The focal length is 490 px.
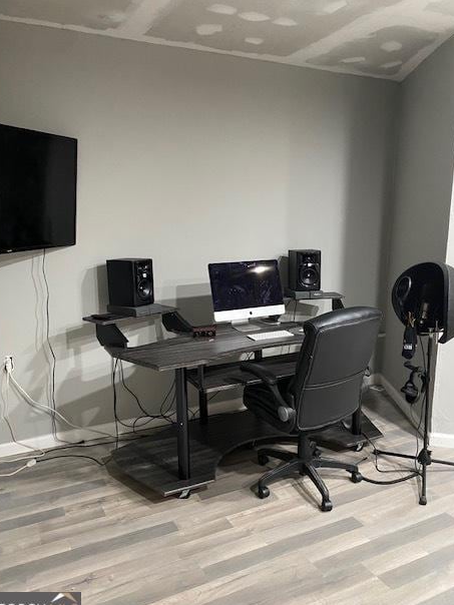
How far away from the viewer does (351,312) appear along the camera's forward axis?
2.28 meters

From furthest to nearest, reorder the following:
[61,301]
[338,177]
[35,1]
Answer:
[338,177] → [61,301] → [35,1]

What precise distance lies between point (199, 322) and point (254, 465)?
40.6 inches

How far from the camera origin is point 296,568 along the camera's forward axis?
2.04 m

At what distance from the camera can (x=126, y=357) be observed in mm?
2588

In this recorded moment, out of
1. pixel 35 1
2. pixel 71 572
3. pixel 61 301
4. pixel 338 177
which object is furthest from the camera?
pixel 338 177

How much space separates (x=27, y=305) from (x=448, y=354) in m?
2.59

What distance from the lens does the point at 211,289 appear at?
9.93 feet

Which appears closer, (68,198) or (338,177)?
(68,198)

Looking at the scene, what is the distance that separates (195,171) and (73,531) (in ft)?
7.24

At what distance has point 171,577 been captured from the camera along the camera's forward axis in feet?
6.54

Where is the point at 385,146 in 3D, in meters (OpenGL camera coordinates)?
(1.22, 1.20, -3.77)

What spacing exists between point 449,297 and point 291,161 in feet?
5.18

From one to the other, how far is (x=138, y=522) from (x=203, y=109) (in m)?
2.47

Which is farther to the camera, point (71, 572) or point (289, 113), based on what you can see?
point (289, 113)

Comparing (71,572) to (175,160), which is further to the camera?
(175,160)

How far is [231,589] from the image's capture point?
193 centimetres

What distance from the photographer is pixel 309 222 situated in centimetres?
362

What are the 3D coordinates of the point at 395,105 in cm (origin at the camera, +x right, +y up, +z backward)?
(129, 151, -376)

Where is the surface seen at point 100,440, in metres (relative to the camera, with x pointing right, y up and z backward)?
(-0.83, -0.90, -3.18)

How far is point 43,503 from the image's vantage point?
98.5 inches

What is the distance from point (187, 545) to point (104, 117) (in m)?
2.38

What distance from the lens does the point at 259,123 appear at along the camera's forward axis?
3.34m
